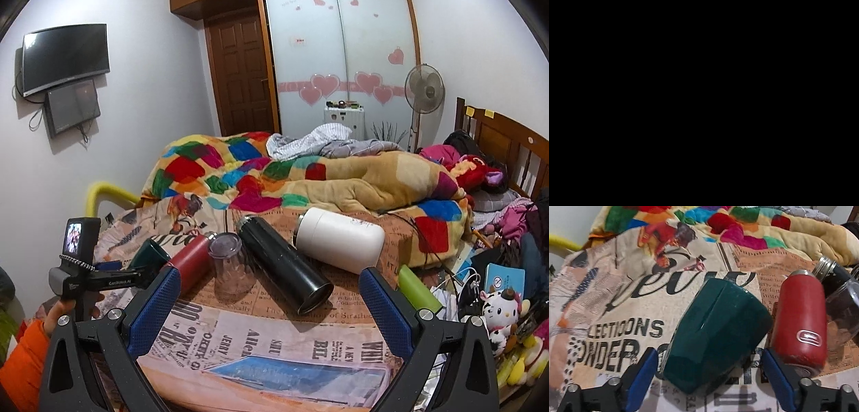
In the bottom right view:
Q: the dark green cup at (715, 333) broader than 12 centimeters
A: No
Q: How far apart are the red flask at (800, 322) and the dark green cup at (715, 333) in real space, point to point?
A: 7.9 centimeters
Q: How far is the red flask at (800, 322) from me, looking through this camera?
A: 12.5 centimeters
